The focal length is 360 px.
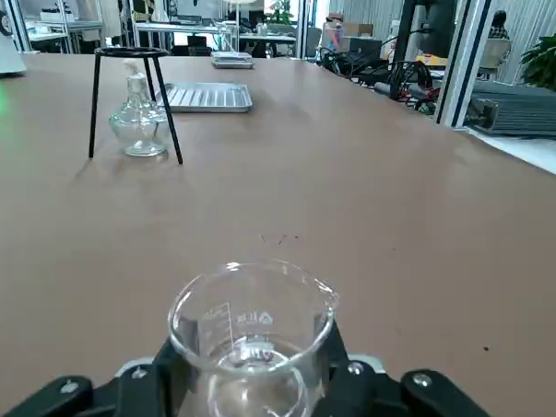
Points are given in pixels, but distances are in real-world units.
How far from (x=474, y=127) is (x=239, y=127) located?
45.8cm

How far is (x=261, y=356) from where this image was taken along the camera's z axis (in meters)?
0.166

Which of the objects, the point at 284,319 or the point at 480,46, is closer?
the point at 284,319

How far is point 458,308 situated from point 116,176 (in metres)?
0.359

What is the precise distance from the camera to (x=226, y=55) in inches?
51.80

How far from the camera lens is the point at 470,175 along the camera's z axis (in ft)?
1.503

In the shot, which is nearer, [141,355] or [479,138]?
[141,355]

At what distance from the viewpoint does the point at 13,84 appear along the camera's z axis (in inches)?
33.02

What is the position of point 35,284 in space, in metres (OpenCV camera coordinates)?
(-0.163, 0.051, 0.238)

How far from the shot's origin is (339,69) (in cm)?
132.2

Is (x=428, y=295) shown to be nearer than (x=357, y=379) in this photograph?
No

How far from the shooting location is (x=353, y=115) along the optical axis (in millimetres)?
721

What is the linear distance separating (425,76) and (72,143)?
86.6cm

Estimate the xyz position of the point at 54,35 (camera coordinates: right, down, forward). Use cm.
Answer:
(-166.9, -129.9, 264.7)

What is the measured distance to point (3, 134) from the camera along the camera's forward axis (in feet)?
1.673

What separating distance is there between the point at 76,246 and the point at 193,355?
0.206 metres

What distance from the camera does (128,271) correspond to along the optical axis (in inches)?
10.11
